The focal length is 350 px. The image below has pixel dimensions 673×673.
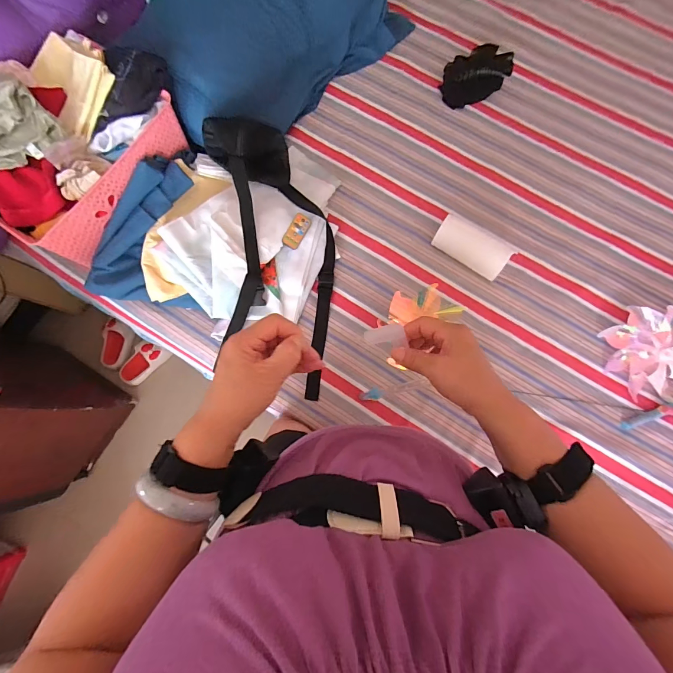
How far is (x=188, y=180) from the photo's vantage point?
774 mm

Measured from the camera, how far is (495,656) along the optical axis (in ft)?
0.499

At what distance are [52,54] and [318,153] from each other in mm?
572

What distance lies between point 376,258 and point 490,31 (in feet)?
2.722

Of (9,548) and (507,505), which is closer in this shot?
(507,505)

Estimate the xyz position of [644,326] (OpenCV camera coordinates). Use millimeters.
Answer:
(689, -23, 777)

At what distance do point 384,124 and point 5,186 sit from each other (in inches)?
33.40

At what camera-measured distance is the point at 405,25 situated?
3.082ft

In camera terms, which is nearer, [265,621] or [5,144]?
[265,621]

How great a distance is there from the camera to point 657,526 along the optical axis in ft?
2.367

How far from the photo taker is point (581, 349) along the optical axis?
2.625 feet

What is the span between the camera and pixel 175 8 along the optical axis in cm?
76.6

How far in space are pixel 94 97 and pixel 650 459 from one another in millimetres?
1353

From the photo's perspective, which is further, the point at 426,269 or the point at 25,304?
the point at 25,304

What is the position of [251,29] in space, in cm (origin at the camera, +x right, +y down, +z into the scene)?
(-19.6, -71.0, 80.2)

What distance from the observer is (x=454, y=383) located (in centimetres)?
31.7

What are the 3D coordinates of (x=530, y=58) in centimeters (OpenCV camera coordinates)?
(58.4, -83.8, 104.4)

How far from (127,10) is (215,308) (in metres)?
0.736

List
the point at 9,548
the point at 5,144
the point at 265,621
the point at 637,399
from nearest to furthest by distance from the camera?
the point at 265,621, the point at 5,144, the point at 637,399, the point at 9,548

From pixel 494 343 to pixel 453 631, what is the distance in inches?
27.65

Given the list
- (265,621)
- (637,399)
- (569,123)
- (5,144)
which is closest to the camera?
(265,621)

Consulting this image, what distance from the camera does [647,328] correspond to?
77.1cm

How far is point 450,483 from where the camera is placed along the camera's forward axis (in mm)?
294
